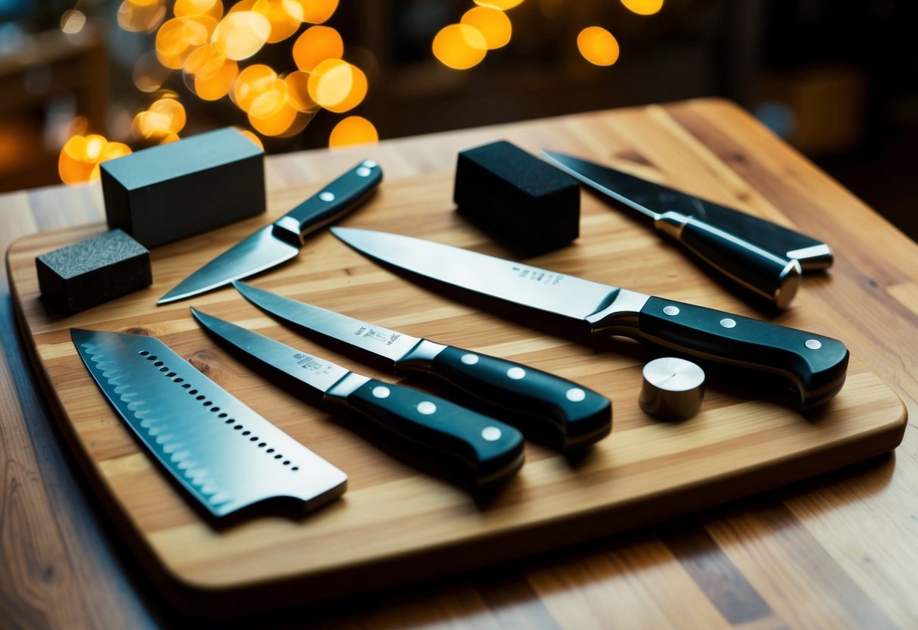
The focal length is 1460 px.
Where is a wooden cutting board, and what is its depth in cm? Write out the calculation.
Location: (387, 487)
Edge pixels: (59, 416), (900, 403)
Size in pixels = √((900 − 59)² + (416 − 403)²) = 841 px
True size ≈ 44.7 cm
Distance = focal length × true size ÷ size in pixels = 1460 × 44.7 ÷ 841 = 77.6 cm
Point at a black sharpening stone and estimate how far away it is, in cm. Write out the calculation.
Location: (184, 188)
Edge pixels: (107, 206), (262, 167)
Size in pixels = √((262 − 107)² + (206 − 167)²) = 160 px
True size ≈ 10.1 cm
Distance = focal length × true size ÷ size in pixels = 1460 × 10.1 ÷ 160 = 92.2 cm
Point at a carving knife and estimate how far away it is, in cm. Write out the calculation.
Location: (625, 312)
Edge pixels: (335, 232), (845, 371)
Size in pixels = √((845 − 335)² + (371 − 232)²) = 529 px
True size ≈ 30.2 cm
Distance = focal length × true size ÷ size in pixels = 1460 × 30.2 ÷ 529 = 83.3 cm
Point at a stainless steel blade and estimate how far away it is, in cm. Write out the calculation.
Location: (486, 272)
Edge pixels: (331, 231), (607, 305)
Size in pixels = √((607 − 331)² + (305 − 231)²) = 286 px
True size ≈ 17.3 cm
Distance = focal length × true size ÷ size in pixels = 1460 × 17.3 ÷ 286 = 88.3 cm
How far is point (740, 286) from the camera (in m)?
0.894
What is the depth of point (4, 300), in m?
0.911
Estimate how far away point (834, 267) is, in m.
0.948
